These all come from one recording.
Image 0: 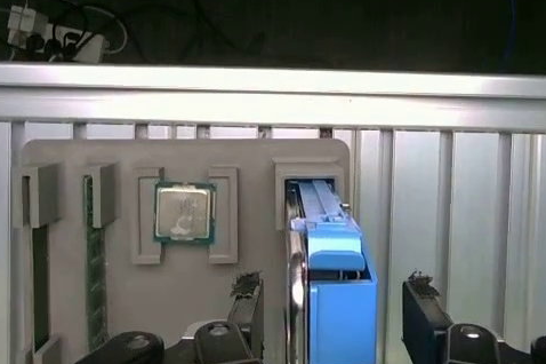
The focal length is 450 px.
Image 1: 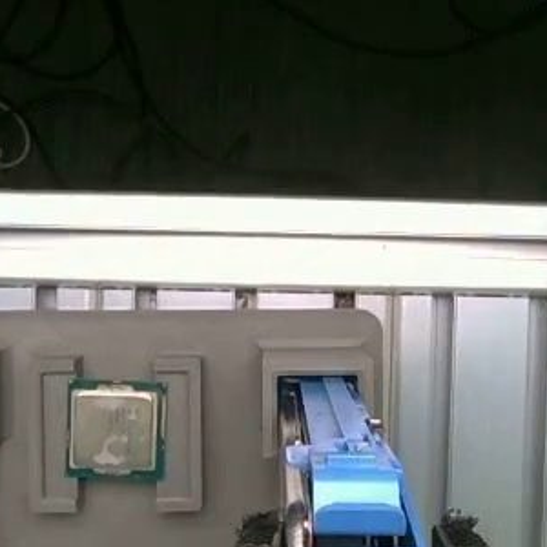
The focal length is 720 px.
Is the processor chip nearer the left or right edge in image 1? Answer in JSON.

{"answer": "left"}

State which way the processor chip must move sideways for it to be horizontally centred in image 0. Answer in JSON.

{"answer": "right"}

